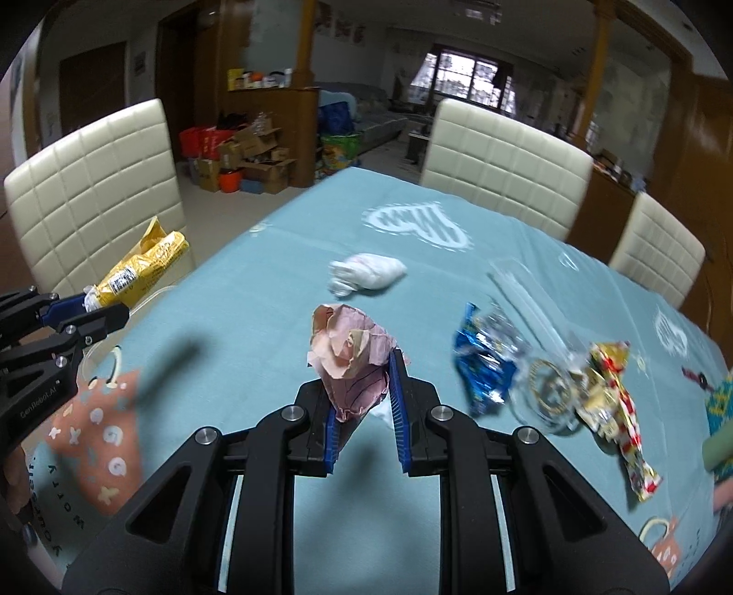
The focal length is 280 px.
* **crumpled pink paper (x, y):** (350, 356)
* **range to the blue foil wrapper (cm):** 21.6
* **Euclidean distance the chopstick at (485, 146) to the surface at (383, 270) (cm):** Can't see any chopstick
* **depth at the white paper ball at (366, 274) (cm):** 28.1
